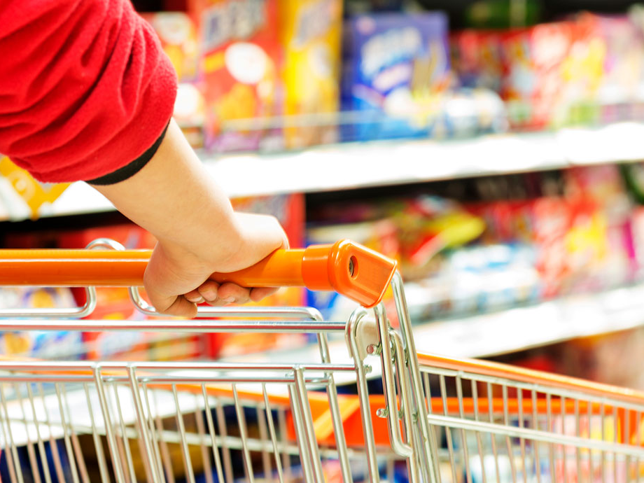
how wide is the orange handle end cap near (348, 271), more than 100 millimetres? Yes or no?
No

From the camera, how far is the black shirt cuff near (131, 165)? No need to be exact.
Depth: 1042 millimetres.

